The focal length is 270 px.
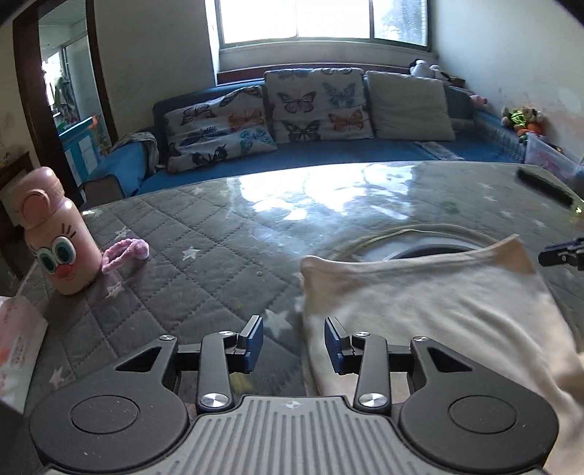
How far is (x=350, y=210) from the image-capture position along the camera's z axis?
1.101 ft

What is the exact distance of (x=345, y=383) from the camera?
0.169m

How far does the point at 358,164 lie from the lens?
43.8 cm

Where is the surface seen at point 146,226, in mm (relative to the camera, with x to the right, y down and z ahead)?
(-207, -43, 337)

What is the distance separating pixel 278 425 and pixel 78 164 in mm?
3356

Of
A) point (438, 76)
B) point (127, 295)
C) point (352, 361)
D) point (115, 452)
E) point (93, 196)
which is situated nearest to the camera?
point (115, 452)

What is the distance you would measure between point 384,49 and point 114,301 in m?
2.757

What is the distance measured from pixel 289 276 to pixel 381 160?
3.938 feet

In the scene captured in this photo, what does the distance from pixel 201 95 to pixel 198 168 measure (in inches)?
21.69

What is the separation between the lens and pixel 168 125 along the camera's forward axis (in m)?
1.347

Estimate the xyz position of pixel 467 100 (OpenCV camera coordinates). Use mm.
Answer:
(1320, -1203, 1507)

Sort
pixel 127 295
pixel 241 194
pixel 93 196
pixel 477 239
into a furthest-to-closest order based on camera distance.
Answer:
pixel 93 196 > pixel 241 194 > pixel 477 239 > pixel 127 295

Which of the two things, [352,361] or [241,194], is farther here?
[241,194]

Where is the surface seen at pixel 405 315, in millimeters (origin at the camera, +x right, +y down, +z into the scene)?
(95, 50, 215)

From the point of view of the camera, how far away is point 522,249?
0.247m

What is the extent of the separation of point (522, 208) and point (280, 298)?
0.428m

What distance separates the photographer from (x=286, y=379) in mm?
181

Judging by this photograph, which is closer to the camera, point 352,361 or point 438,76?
point 352,361

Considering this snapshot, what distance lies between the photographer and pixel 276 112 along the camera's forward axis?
1.420m

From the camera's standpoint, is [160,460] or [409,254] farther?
[409,254]

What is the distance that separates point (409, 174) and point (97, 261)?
47.6cm

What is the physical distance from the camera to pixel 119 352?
0.641ft

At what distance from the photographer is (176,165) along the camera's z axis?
4.160 feet
